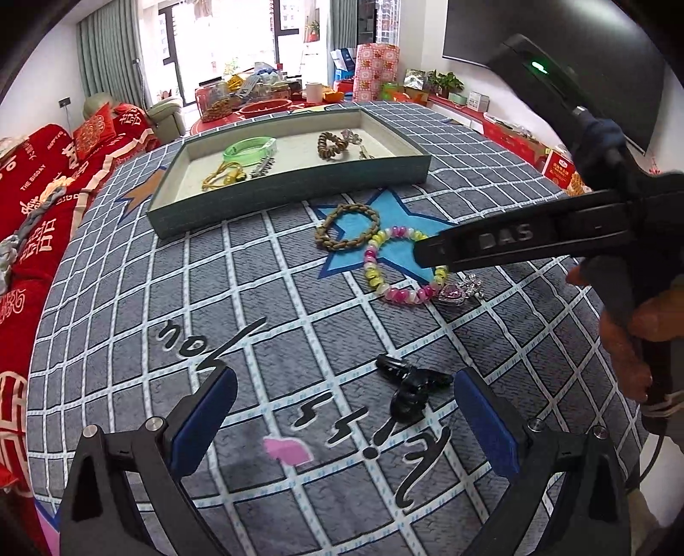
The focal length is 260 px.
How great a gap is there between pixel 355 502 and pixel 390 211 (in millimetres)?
221

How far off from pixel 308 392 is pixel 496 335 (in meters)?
0.12

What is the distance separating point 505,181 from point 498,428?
1.116 feet

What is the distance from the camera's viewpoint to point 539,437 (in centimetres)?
5.5

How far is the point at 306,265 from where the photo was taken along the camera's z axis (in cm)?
18.8

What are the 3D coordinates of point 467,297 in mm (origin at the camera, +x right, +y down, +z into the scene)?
(83, 3, 166)

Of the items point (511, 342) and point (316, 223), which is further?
point (316, 223)

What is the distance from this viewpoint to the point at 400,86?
1.97 metres

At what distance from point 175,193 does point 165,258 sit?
0.388 ft

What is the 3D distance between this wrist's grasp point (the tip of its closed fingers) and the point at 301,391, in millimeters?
29

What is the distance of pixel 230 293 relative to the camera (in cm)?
17.2

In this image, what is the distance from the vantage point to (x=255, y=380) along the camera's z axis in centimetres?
13.6

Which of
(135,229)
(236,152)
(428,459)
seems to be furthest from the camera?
(236,152)

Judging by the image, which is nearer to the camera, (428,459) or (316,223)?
(428,459)

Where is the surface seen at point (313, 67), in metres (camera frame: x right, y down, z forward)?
(-0.469, -3.393, 2.880)

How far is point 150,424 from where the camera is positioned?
0.198 feet

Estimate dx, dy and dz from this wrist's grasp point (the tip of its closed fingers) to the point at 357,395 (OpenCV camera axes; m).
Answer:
(0.007, 0.019, 0.002)

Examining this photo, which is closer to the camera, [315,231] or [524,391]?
[524,391]

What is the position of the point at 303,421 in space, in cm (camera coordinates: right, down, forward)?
(-2.1, 6.6, 12.3)

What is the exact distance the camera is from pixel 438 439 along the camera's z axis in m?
0.12

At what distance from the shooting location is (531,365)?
5.42 inches

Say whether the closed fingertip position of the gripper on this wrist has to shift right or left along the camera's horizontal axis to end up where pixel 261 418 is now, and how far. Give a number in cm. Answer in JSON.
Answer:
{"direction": "left", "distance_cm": 4.4}

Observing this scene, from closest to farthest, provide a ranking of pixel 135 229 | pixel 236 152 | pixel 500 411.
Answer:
pixel 500 411 → pixel 135 229 → pixel 236 152

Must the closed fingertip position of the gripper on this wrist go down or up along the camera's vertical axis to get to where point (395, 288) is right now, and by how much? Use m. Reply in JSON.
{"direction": "up", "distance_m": 0.037}

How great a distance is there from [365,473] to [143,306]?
0.20 m

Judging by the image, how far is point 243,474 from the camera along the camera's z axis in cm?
10.3

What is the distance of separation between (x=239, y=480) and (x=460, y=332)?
154 millimetres
